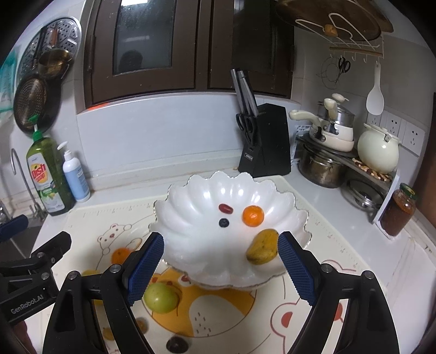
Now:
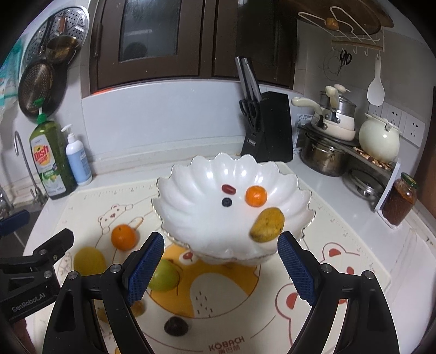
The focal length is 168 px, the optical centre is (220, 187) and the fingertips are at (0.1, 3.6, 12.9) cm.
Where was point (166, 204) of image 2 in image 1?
[163, 227]
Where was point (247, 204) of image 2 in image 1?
[244, 224]
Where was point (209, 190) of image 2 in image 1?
[206, 210]
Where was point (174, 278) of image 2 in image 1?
[174, 300]
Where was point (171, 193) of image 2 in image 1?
[168, 215]
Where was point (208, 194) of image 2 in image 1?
[205, 214]
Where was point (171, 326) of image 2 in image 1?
[172, 345]
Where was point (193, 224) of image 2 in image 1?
[191, 247]
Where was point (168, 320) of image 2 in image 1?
[169, 339]
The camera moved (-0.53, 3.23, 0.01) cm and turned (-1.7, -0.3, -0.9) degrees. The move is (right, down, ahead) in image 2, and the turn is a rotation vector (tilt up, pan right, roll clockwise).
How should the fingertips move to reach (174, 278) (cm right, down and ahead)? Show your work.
In image 1: (174, 300)
Lens distortion: too large to triangulate
Estimated depth ~ 19.2 cm
Right of the camera ~ -6.0 cm
Down from the camera ~ 12.0 cm
From the fingertips = (right, down, depth) - fingertips = (-6.0, 12.0, 19.2) - (0.1, 3.6, 12.9) = (-6.1, 8.4, 6.3) cm
Would the fingertips close on that exact spot? no
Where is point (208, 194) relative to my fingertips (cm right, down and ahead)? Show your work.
In image 1: (205, 214)
Lens distortion: small
Corrected for the turn = (205, 214) rotated by (1.7, 0.3, 0.9) degrees = (206, 209)
Disparity in y = 209 - 194 = 15 px
Pixels from centre = 209 - 187 = 22 px
Depth = (focal length * move down - pixels from centre * move ahead) / disparity = (168 * 3.23 - 22 * 0.01) / 15 = (542.64 - 0.22) / 15 = 542.42 / 15 = 36.2 cm
Right of the camera = (x - centre x) * depth / focal length = (208 - 220) * 36.2 / 168 = -2.6 cm
Down from the camera = (y - centre y) * depth / focal length = (194 - 187) * 36.2 / 168 = 1.5 cm
From the fingertips = (right, down, depth) - fingertips = (-2.6, 1.5, 36.2) - (0.1, 3.6, 12.9) = (-2.7, -2.1, 23.3) cm
Would the fingertips close on that exact spot? no
